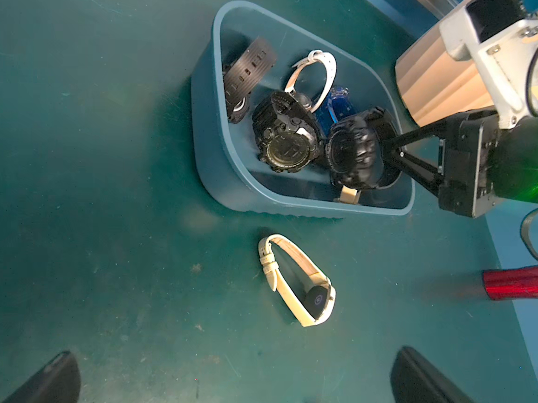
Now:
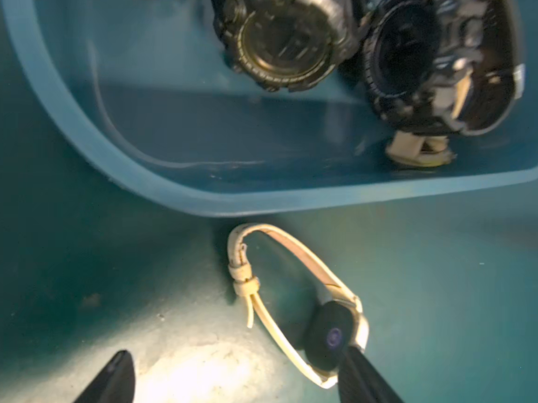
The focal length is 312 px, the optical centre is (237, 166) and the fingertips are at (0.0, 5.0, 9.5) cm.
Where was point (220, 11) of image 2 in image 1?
[261, 134]
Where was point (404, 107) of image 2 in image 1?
[347, 178]
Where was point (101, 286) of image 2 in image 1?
[201, 260]
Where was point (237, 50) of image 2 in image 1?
[266, 151]
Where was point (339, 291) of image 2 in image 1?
[318, 276]
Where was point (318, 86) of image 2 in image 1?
[301, 171]
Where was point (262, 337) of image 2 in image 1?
[275, 303]
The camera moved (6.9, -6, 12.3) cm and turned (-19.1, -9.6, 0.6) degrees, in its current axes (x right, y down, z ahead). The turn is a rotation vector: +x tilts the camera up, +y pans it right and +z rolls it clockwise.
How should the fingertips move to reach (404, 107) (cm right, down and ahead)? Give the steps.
Same point in image 1: (347, 178)
Lens distortion: small, but non-square pixels can throw off triangulation
Depth by eye ≈ 14.2 cm
Right of the camera ≈ 7.6 cm
Down from the camera ≈ -2.5 cm
From the fingertips = (right, down, depth) - fingertips = (7.6, -2.5, 14.2) - (0.0, 5.0, 9.5) = (7.6, -7.5, 4.7) cm
Would the fingertips close on that exact spot? no
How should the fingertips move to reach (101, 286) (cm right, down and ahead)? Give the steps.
Same point in image 1: (201, 260)
Lens distortion: small
Corrected for the turn = (201, 260) rotated by (19.1, 9.6, -0.6) degrees = (255, 153)
Shift in x = 255 - 101 = 154 px
Pixels from centre = 255 - 237 = 18 px
Depth = (focal length * move right - pixels from centre * move ahead) / shift = (312 * 6.9 - 18 * 12.3) / 154 = (2152.8 - 221.4) / 154 = 1931.4 / 154 = 12.5 cm
Right of the camera ≈ -5.4 cm
Down from the camera ≈ 4.5 cm
From the fingertips = (right, down, depth) - fingertips = (-5.4, 4.5, 12.5) - (0.0, 5.0, 9.5) = (-5.4, -0.5, 3.0) cm
Would the fingertips close on that exact spot? no
